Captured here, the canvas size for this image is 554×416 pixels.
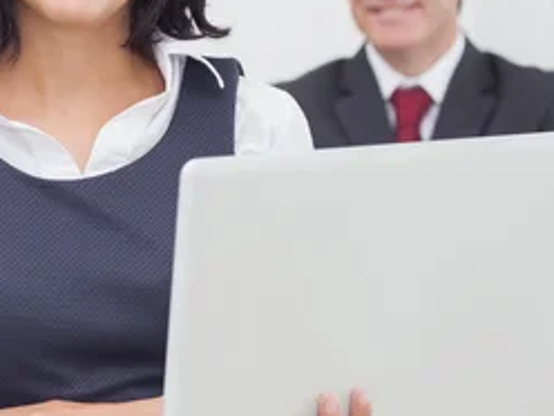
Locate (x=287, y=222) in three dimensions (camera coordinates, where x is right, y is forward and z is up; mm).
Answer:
(8, 1588, -11)

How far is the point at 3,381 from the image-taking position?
1.81 metres

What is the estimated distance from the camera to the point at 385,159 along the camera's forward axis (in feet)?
5.32

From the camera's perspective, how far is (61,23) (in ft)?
6.27

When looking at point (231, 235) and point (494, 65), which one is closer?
point (231, 235)

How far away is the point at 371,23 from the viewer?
360 centimetres

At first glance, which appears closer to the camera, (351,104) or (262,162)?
(262,162)

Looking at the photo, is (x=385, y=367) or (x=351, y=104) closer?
(x=385, y=367)

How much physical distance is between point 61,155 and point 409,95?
1.69 metres

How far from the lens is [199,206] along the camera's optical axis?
5.06ft

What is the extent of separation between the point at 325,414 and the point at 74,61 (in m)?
0.49

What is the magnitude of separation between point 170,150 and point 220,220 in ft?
1.09

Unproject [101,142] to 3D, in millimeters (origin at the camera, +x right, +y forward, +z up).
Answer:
(-164, 1897, 62)

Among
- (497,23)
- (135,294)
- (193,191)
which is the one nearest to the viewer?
(193,191)

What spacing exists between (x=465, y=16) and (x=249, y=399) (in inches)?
128

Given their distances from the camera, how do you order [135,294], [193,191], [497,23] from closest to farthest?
[193,191] < [135,294] < [497,23]

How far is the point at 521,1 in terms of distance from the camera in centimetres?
475

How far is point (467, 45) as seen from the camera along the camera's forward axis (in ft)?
11.7

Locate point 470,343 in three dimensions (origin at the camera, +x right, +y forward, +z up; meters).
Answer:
(0.16, 1.73, -0.11)

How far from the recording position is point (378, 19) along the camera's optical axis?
359 centimetres

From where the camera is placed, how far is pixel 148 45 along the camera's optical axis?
1.98 metres

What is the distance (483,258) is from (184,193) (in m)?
0.30

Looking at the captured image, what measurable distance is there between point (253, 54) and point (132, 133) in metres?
2.94
